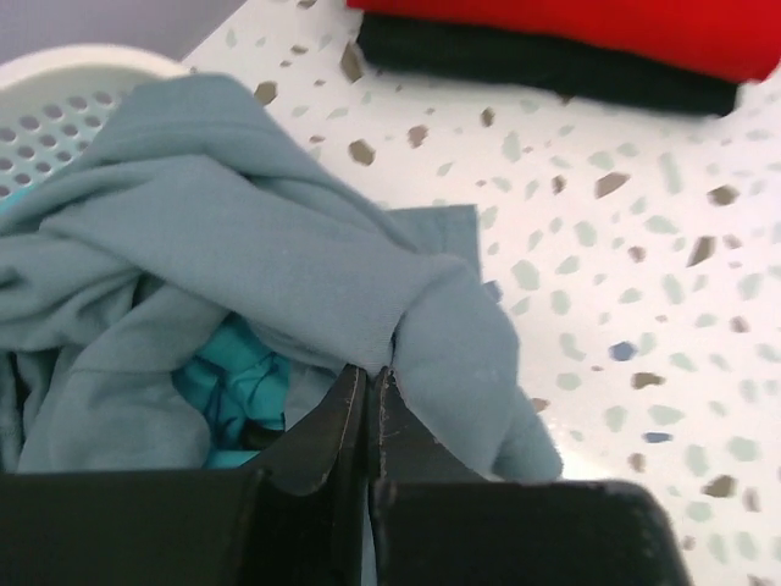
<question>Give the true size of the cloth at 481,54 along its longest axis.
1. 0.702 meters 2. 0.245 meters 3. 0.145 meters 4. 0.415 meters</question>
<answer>2. 0.245 meters</answer>
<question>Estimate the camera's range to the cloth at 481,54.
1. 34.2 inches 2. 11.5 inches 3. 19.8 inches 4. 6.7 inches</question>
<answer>2. 11.5 inches</answer>
